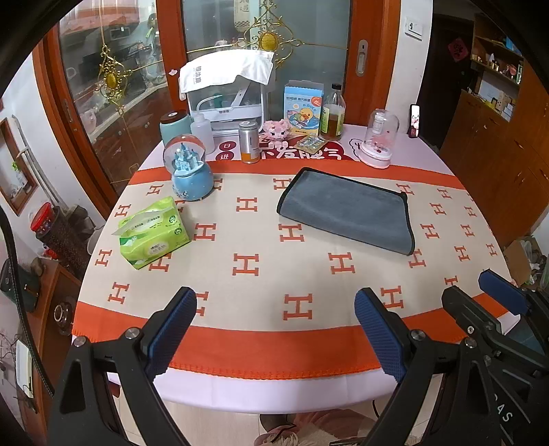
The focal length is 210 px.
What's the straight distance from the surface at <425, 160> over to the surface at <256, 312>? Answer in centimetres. about 80.6 centimetres
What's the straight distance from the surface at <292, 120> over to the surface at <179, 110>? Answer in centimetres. about 37.8 centimetres
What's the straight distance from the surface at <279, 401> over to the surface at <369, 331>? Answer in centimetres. about 24.3 centimetres
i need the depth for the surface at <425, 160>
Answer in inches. about 24.8 inches
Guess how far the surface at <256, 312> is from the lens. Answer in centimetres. about 32.2 centimetres
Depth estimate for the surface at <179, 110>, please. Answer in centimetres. about 54.8 centimetres
